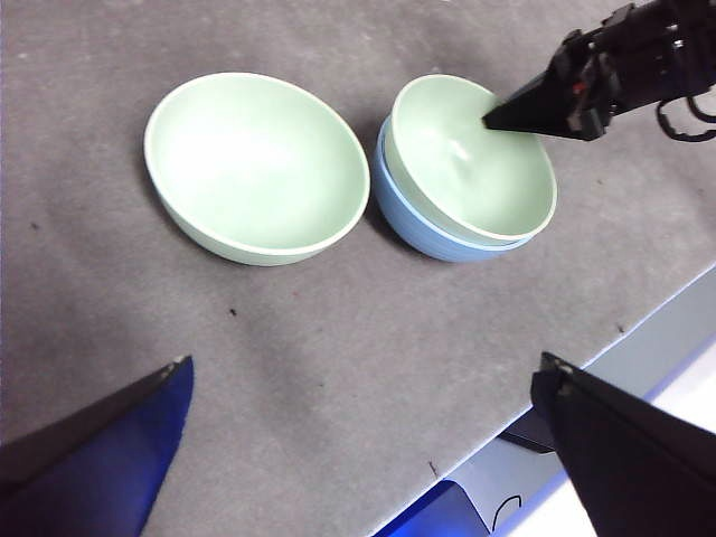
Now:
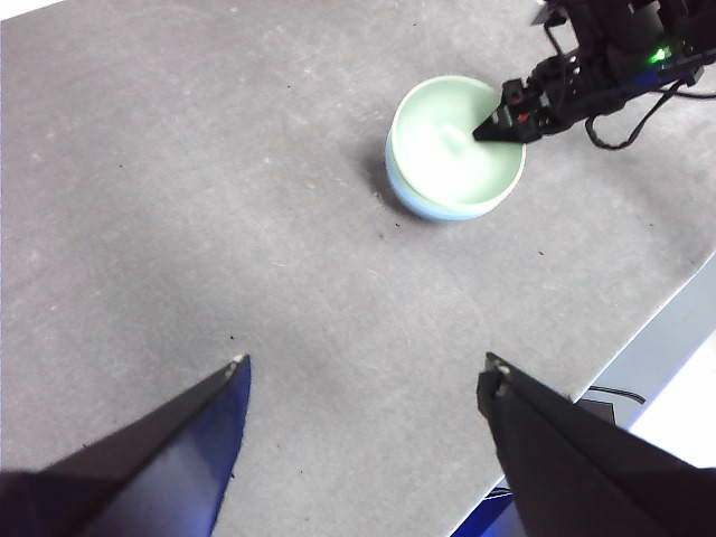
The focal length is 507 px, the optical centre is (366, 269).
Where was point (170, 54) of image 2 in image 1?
out of view
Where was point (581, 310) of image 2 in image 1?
[634, 248]
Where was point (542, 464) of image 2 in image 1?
on the gripper
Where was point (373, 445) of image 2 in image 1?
[406, 322]
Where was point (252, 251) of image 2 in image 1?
[290, 77]
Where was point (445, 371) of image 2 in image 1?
[494, 267]
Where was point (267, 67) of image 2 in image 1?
out of view
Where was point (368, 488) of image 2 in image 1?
[396, 367]
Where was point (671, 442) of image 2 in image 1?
[713, 401]
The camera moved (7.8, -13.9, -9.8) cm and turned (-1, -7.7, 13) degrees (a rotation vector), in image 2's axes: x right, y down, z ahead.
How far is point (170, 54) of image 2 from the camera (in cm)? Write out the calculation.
In image 1: out of view, so can't triangulate
Estimated depth ≈ 65.6 cm
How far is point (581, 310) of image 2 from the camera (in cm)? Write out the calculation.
In image 1: (634, 248)
Lens distortion: small
With the camera's turn undone = (634, 248) rotated by (1, 7.7, -13) degrees = (714, 164)
Parallax in y = 164 - 310 = -146 px
Pixels from centre = 164 - 269 = -105 px
Depth = (focal length · move down - pixels from centre · move ahead) / parallax = (507 · (-13.9) - (-105) · (-9.8)) / (-146) = (-7047.3 - 1029) / (-146) = -8076.3 / (-146) = 55.3 cm
